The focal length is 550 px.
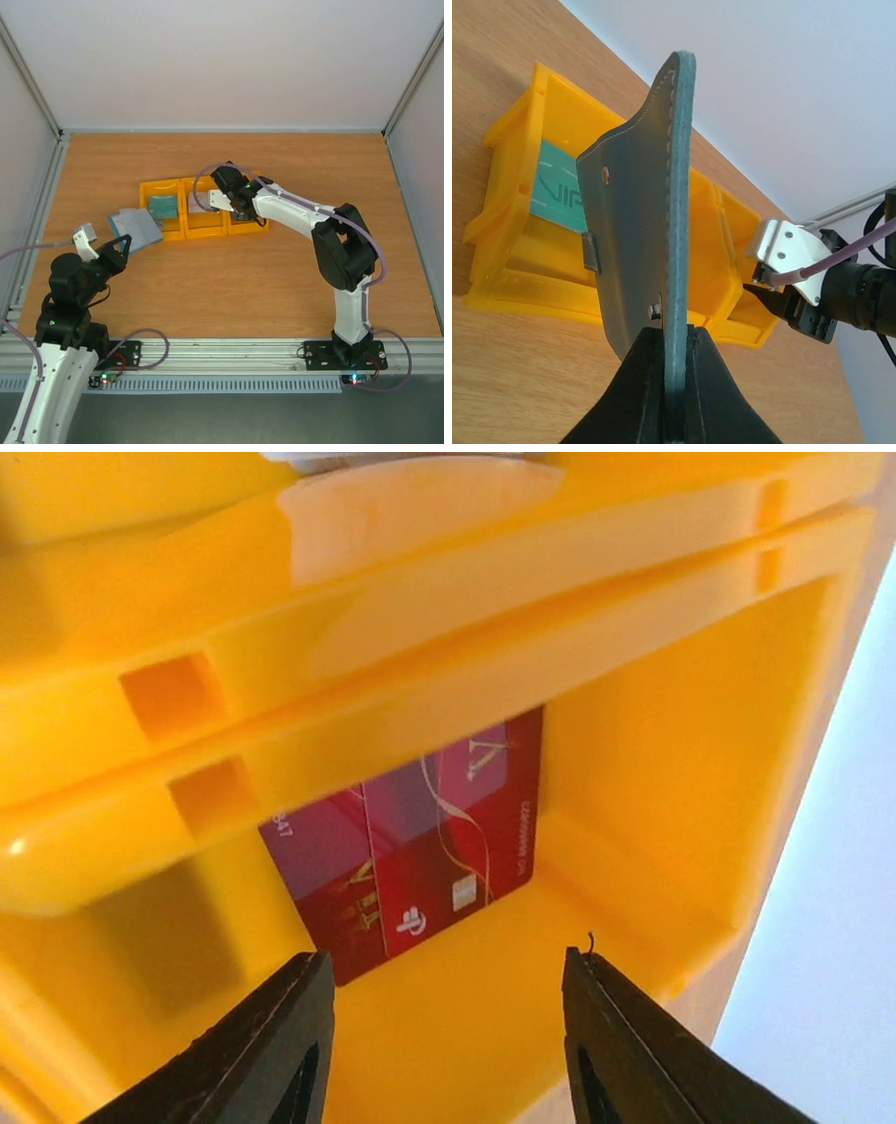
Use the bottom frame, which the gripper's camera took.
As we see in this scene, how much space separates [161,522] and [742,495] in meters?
0.091

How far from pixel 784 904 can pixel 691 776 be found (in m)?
0.371

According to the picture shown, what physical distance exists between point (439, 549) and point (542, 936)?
0.131 meters

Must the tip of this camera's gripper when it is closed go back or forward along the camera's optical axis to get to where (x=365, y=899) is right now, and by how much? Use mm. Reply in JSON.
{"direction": "forward", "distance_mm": 40}

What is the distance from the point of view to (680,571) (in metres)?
0.076

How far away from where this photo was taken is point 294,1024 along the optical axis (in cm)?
7.7

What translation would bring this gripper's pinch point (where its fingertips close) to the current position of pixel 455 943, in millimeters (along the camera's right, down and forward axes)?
(3, 13, 67)

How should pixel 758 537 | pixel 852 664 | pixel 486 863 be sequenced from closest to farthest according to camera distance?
1. pixel 758 537
2. pixel 486 863
3. pixel 852 664

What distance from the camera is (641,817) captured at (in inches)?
6.29

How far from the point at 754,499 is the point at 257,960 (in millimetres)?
156

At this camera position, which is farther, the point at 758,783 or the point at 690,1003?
the point at 690,1003

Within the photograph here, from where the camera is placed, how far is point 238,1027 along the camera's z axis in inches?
2.63

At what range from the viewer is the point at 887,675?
334 millimetres

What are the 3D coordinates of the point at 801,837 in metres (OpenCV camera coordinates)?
(0.266, 0.040, 0.406)

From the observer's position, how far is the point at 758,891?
0.154 m

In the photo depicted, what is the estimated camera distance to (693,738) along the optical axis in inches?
5.42

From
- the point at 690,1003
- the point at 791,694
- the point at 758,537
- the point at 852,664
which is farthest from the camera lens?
the point at 690,1003

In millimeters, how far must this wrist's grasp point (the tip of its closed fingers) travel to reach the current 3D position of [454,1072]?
53

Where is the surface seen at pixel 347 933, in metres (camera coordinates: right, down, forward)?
(-0.024, 0.037, 0.137)

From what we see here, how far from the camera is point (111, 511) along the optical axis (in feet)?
0.287

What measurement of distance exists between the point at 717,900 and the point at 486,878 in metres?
0.066

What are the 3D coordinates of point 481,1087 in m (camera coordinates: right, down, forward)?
(0.009, 0.073, 0.130)

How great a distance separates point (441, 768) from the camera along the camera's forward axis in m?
0.131

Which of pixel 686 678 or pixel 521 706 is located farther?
pixel 686 678

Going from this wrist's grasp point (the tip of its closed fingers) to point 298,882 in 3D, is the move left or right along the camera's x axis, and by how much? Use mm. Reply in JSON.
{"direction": "left", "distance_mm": 32}

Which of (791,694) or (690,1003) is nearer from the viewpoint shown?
(791,694)

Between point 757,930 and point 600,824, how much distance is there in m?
0.377
